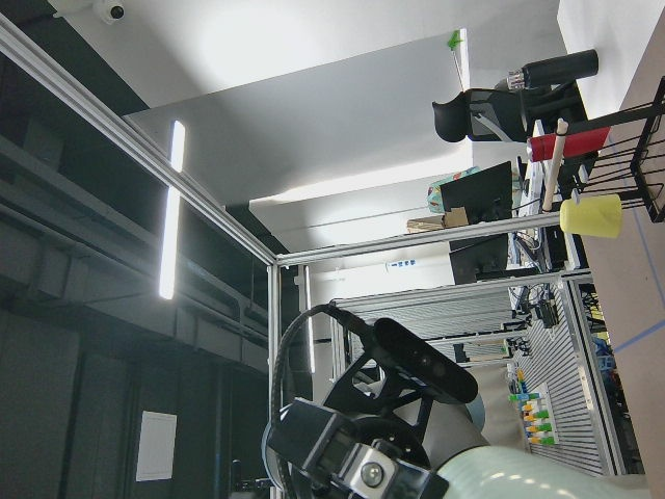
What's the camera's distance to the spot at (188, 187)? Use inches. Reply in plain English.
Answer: The z-distance from the camera to the spot at (188, 187) is 43.5 inches.
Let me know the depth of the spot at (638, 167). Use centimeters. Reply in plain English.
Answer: The distance from the camera to the spot at (638, 167) is 86.9 centimeters.
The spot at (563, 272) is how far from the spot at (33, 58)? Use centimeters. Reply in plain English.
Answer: Going straight from the spot at (33, 58) to the spot at (563, 272) covers 185.8 centimeters.
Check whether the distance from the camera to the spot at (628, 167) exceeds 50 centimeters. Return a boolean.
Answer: True
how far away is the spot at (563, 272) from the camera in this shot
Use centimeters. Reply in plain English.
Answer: From the lens, the spot at (563, 272) is about 190.9 centimeters away.
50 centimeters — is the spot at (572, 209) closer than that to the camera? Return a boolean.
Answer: False
